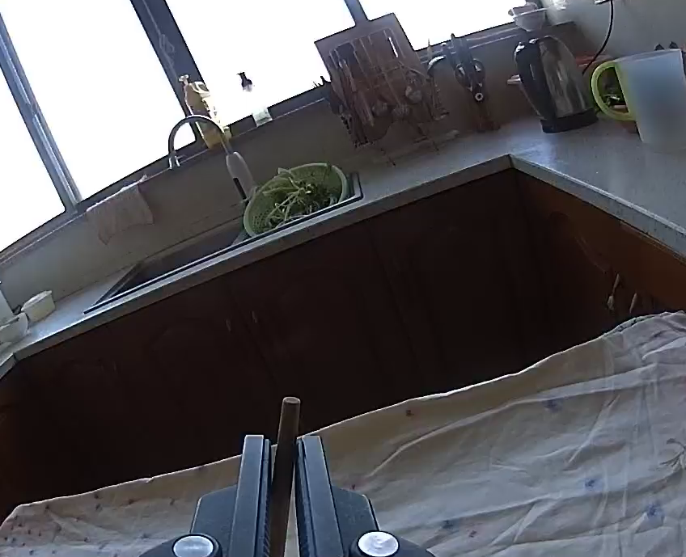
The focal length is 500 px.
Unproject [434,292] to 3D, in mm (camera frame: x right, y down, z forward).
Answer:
(213, 30, 1153)

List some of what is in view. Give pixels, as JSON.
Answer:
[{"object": "chopstick", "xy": [286, 438]}]

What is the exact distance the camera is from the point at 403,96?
1.346 metres

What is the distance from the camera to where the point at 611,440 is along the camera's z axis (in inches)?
12.56

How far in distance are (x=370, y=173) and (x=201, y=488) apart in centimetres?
109.0

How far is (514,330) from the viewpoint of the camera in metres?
1.182

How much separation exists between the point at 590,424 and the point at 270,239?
0.875m

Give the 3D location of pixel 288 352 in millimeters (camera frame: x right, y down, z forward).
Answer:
(-132, 182, 1204)

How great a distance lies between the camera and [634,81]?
0.670 meters

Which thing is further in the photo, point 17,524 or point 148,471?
point 148,471

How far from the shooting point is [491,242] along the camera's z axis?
1.109 meters

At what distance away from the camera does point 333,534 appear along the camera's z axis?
0.264 ft

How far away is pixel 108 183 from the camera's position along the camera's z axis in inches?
71.14

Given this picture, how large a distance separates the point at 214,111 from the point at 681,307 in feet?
4.869

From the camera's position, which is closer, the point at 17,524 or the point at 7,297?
the point at 17,524

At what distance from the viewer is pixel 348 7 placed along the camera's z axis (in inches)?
62.59

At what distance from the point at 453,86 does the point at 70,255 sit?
1.465 m

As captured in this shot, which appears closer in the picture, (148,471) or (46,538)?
(46,538)
